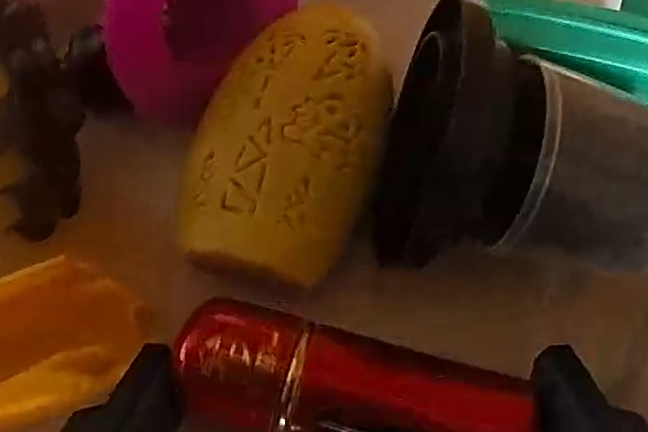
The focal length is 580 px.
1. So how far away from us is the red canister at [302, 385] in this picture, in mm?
97 millimetres
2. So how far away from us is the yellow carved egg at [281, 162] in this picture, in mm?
116 millimetres
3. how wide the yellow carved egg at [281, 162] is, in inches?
1.6 inches
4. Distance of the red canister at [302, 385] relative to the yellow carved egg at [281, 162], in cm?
4.4 centimetres
